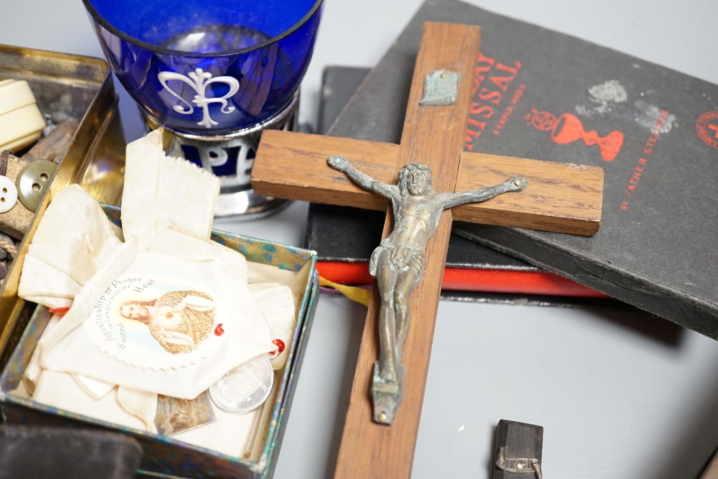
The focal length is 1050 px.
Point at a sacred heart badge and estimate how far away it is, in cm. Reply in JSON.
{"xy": [156, 322], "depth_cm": 30.9}
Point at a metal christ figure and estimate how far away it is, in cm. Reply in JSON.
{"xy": [405, 262], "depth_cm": 30.9}
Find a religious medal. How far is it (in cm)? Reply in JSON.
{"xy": [244, 386], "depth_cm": 31.4}
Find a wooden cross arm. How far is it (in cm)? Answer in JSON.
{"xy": [475, 170], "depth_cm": 34.1}
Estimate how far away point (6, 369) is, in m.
0.295
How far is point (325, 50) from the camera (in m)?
0.444
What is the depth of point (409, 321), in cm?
30.7
